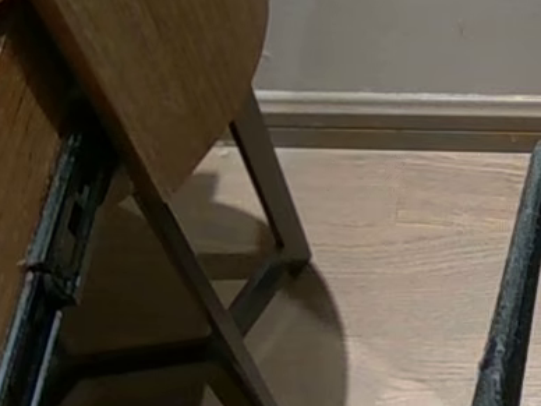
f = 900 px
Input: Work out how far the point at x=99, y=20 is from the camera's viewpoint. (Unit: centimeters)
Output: Roughly 43.4 centimeters from the viewpoint.
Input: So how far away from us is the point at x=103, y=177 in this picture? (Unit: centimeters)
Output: Estimated at 48.8 centimeters.
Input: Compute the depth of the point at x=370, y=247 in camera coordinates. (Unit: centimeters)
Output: Somewhere near 118.6 centimeters.
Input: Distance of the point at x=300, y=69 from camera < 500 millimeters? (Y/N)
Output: N.
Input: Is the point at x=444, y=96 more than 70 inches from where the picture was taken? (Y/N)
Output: N.
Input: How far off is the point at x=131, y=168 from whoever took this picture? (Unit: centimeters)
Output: Looks like 50.5 centimeters.
